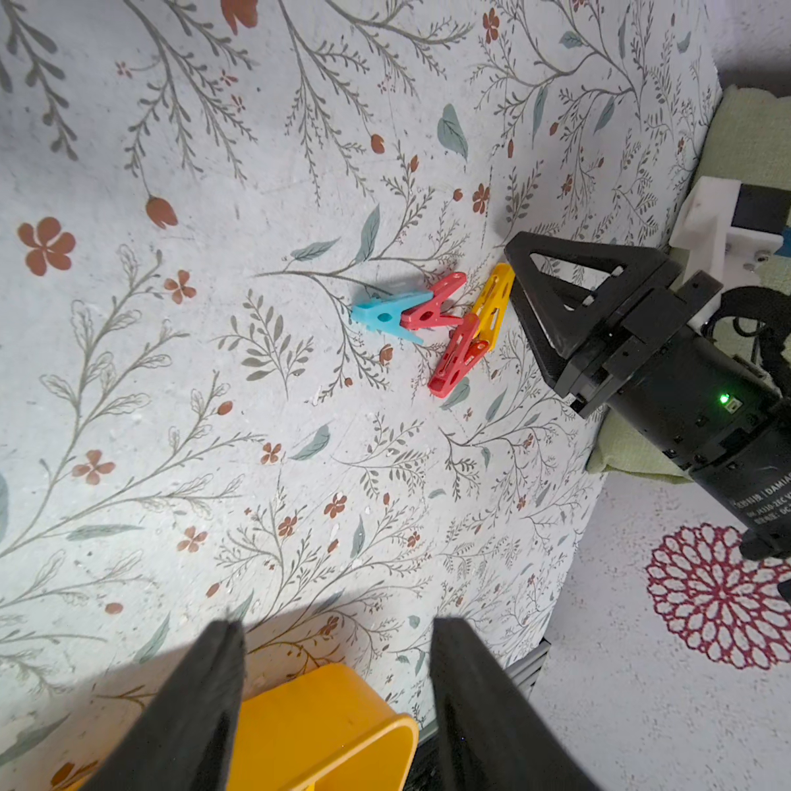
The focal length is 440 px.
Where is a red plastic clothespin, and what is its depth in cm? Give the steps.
Location: (465, 350)
Edge pixels: (433, 393), (479, 329)
Apparent span = √((479 - 433)² + (393 - 329)²) = 79 px
Real span ≈ 5.4 cm
Distance from the camera = focal length × real span / apparent span = 440 × 5.4 / 79 = 30.1 cm
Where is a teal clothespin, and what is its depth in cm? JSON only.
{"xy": [376, 314], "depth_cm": 23.3}
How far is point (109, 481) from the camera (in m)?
0.182
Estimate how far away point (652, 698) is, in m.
0.661
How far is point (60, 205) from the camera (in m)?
0.144
